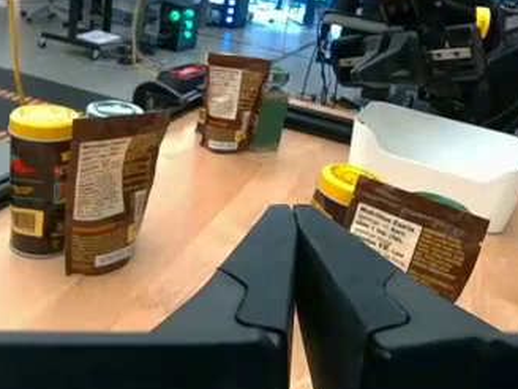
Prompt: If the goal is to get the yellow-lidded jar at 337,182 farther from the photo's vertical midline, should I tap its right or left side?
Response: left

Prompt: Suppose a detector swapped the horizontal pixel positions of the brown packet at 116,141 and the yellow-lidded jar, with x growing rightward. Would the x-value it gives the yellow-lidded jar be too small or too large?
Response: too small

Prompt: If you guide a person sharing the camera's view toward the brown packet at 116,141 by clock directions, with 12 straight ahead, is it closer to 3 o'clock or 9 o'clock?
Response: 9 o'clock

